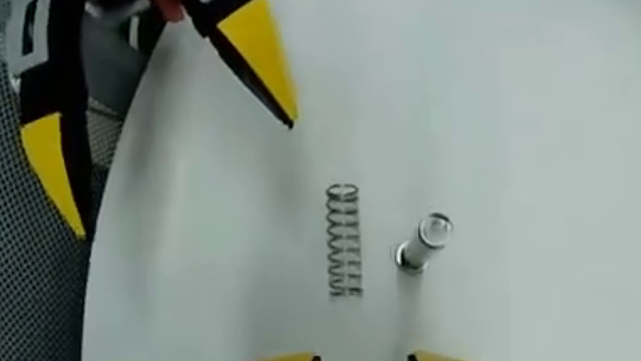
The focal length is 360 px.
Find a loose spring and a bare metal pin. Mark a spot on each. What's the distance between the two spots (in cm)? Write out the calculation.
Loose spring: pixel (343, 238), depth ≈ 17.1 cm
Bare metal pin: pixel (422, 242), depth ≈ 11.5 cm
Offset across the image ≈ 2.7 cm
Depth offset = 17.1 - 11.5 = 5.6 cm
Distance = sqrt(offset across the image^2 + depth offset^2) = sqrt(2.7^2 + 5.6^2) = 6.2 cm
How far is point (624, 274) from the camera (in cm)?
16.0
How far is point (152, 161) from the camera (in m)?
0.190
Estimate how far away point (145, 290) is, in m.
0.165
